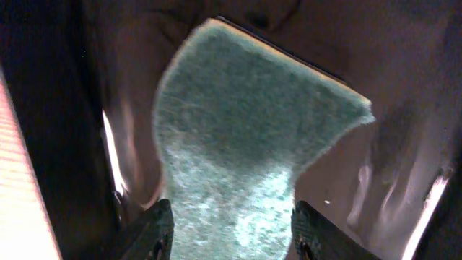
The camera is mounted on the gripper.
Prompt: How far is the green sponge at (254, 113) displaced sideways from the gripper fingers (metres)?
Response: 0.01 m to the right

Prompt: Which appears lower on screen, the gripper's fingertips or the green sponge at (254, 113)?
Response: the gripper's fingertips

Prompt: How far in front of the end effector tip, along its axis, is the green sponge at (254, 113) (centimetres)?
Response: 3 cm

